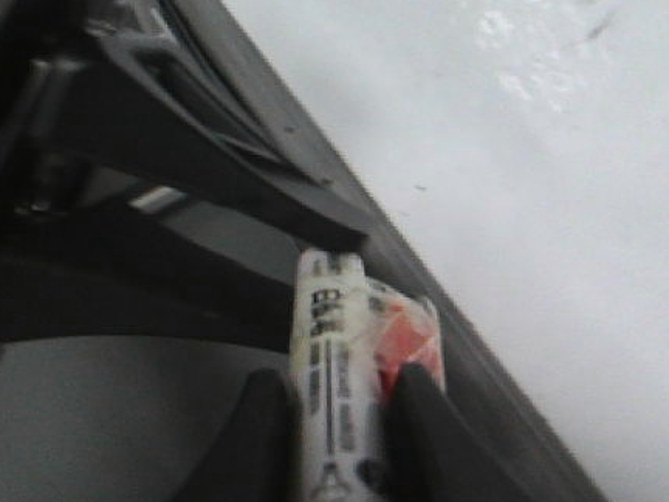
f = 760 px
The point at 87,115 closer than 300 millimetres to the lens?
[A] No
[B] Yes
B
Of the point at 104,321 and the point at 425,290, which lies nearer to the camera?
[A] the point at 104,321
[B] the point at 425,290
A
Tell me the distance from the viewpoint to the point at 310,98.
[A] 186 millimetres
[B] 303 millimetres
B
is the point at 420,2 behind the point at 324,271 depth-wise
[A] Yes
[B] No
A
